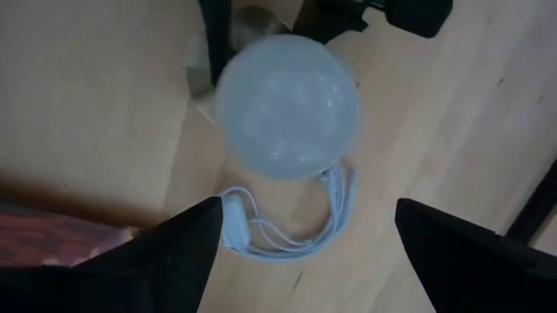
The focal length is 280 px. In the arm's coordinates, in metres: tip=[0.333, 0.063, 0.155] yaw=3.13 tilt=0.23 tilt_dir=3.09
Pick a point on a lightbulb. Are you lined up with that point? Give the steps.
Lightbulb: pixel (289, 103)
Spot straight below the gripper: (293, 182)
Gap right in the picture ~ -0.003 m
Gap up in the picture ~ 0.036 m
Picture right, in the arm's axes = (cos(yaw), sin(yaw)) = (cos(3.13), sin(3.13)) = (-1.000, 0.012)
Picture up, in the arm's axes = (-sin(yaw), cos(yaw)) = (-0.012, -1.000)
Move = gap right * picture right + gap up * picture up = -0.003 * (-1.000, 0.012) + 0.036 * (-0.012, -1.000) = (0.003, -0.036) m
Goal = tip + move = (0.333, 0.063) + (0.003, -0.036) = (0.336, 0.027) m
Distance to move = sqrt(0.003**2 + (-0.036)**2) = 0.036 m
Lined up (within 0.02 m)? 0.036 >= 0.02, so no
